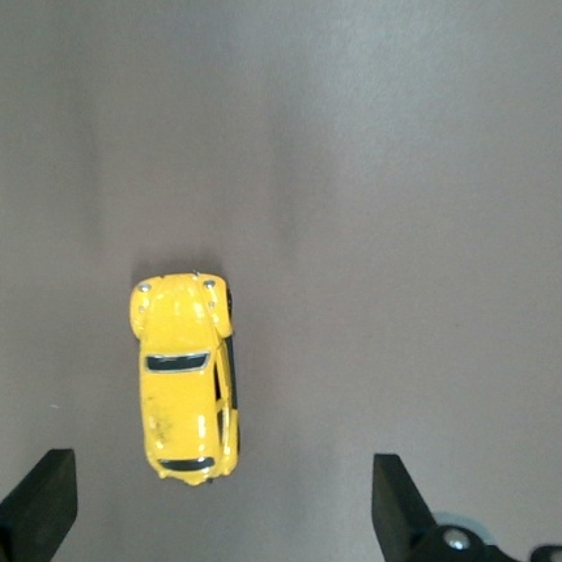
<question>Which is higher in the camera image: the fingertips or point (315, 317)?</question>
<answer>point (315, 317)</answer>
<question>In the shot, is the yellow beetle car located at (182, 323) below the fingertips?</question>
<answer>no</answer>
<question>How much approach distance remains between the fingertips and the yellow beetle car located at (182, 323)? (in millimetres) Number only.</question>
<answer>72</answer>
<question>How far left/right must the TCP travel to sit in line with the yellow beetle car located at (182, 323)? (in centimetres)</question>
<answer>left by 2.5</answer>
